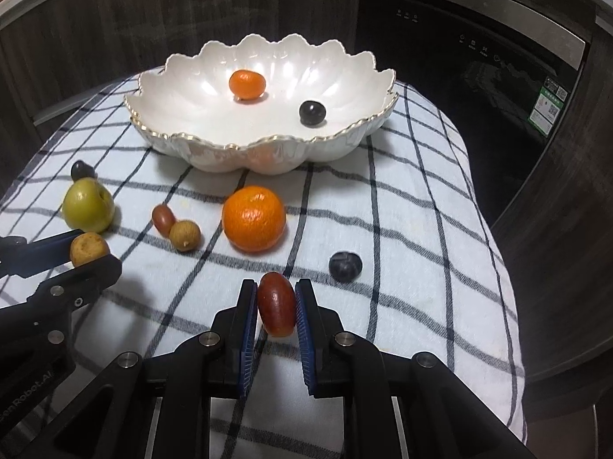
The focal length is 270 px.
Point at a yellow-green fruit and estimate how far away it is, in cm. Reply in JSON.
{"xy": [89, 206], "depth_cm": 17.7}
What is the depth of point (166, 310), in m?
0.16
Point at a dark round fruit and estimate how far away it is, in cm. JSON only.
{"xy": [343, 265], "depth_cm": 16.9}
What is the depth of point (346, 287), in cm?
16.9
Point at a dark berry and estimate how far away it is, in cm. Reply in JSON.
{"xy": [79, 170], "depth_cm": 23.1}
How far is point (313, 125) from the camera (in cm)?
28.2
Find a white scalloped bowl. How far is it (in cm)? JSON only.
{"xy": [184, 109], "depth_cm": 30.7}
